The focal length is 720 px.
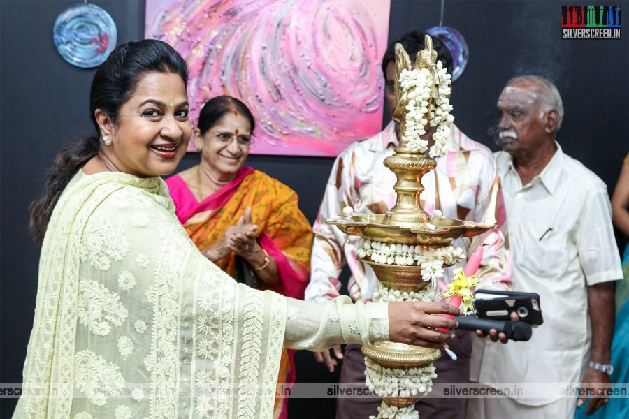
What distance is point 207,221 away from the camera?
132 inches

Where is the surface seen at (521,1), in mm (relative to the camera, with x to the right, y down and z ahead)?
(1143, -1151, 4004)

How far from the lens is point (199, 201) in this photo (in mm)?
3377

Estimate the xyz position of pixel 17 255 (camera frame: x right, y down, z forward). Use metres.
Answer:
(-1.59, 0.25, 3.88)

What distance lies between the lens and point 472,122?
4.03 m

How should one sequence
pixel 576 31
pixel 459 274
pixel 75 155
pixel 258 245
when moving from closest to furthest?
pixel 459 274, pixel 75 155, pixel 258 245, pixel 576 31

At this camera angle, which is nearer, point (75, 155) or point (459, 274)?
point (459, 274)

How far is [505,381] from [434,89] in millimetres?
2155

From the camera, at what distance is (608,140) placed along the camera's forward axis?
4070 mm

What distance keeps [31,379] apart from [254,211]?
1.58 meters

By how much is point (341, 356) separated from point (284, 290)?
36.4 inches

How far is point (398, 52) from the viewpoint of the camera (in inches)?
66.6

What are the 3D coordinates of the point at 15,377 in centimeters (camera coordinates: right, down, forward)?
(-163, 92, 395)

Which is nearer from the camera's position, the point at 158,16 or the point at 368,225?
the point at 368,225

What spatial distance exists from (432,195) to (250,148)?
144cm

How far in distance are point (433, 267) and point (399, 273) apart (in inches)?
3.5

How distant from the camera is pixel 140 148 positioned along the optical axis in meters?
1.97

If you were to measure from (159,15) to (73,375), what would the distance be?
7.82 ft

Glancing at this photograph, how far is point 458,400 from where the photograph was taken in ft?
8.93

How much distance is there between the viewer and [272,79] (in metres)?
3.86

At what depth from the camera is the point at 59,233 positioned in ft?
6.22

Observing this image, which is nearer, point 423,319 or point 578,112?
point 423,319

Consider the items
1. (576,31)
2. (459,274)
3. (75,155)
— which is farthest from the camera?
(576,31)
